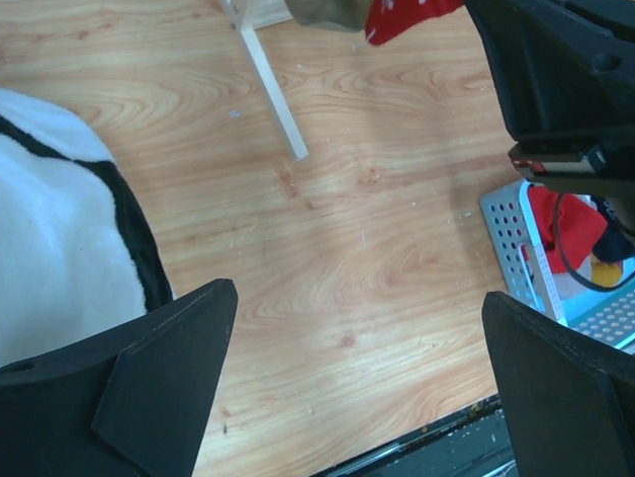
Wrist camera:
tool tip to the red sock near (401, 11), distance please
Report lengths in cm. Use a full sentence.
The separation between the fingertips and the red sock near (401, 11) measures 17.1 cm.

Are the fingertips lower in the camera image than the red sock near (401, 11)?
Yes.

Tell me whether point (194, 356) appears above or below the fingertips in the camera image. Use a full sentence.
Point (194, 356) appears below the fingertips in the camera image.

